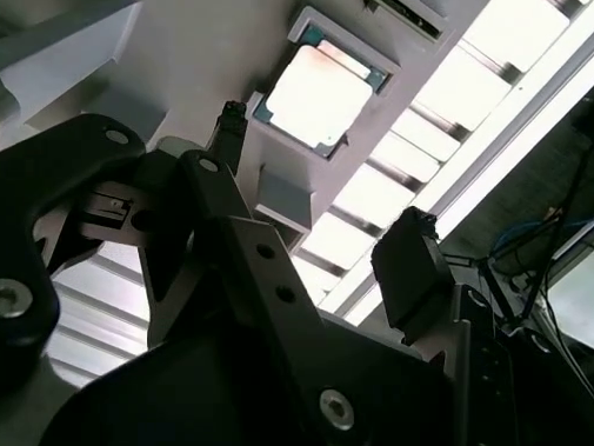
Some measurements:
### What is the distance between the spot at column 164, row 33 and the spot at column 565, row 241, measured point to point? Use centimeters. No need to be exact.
110 cm

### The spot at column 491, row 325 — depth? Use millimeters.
111 mm

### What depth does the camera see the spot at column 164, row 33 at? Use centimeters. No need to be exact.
23 cm

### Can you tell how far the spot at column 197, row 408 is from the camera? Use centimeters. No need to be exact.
6 cm

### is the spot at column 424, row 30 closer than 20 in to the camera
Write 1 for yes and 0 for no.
1

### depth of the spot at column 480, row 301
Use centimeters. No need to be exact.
12 cm

